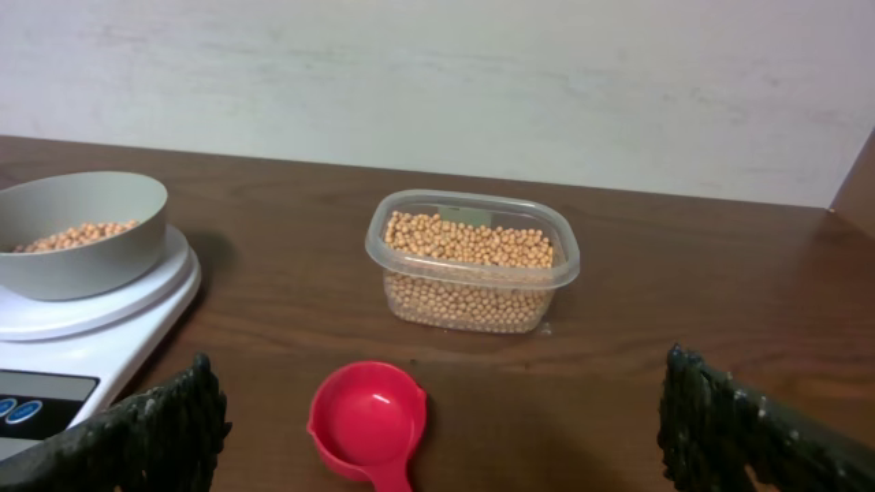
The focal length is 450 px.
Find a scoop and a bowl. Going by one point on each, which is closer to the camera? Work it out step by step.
Scoop: pixel (365, 425), depth ≈ 26.0 cm
Bowl: pixel (47, 205), depth ≈ 32.9 cm
Comparison: 26.0 < 32.9
Answer: scoop
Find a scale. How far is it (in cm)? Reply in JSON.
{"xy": [77, 343], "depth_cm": 28.1}
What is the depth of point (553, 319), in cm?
37.2
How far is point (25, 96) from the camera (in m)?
0.573
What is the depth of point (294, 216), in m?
0.486
